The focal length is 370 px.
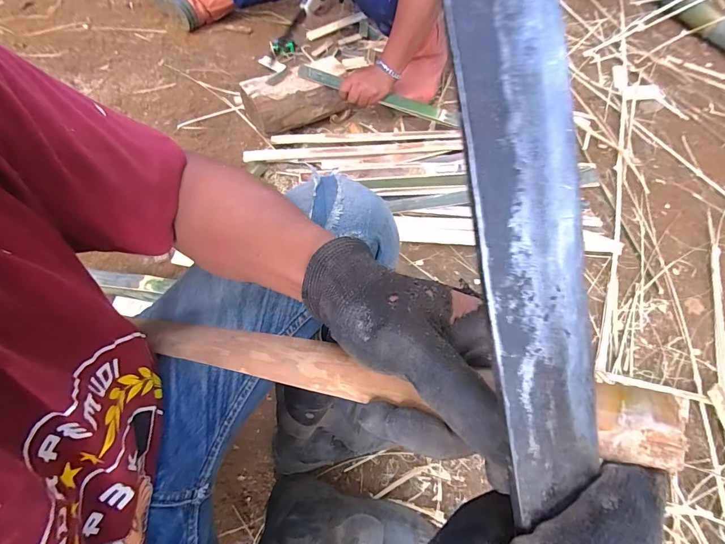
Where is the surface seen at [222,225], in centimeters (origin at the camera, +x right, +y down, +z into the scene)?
(-10.6, -3.5, 27.8)

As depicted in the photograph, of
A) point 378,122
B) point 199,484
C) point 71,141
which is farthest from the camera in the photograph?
point 378,122

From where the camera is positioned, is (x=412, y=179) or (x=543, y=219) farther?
(x=412, y=179)

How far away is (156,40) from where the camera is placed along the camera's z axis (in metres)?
1.15

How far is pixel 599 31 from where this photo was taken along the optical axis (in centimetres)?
126.2

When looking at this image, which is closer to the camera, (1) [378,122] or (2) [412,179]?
(2) [412,179]

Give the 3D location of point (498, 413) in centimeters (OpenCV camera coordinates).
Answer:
(5.4, 5.6, 14.5)

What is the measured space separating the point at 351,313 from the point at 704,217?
107.6cm

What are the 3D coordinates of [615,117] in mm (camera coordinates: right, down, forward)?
(739, -451, 1076)

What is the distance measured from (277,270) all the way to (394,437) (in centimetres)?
13.8

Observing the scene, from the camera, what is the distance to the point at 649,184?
0.95 m

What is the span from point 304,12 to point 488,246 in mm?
1133

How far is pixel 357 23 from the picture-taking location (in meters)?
1.26

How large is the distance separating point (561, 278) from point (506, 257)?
20mm

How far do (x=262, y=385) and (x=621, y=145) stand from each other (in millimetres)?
1110

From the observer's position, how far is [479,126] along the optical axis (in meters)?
0.11

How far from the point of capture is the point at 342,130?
100.0 centimetres

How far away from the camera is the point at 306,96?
909 mm

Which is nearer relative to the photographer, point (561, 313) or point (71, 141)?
point (561, 313)

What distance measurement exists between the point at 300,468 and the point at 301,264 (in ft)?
1.45

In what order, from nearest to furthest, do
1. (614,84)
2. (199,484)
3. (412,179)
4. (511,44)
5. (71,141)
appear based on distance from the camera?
(511,44)
(71,141)
(199,484)
(412,179)
(614,84)

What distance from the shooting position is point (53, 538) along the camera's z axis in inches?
7.90

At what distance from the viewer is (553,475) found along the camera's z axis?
0.13 meters
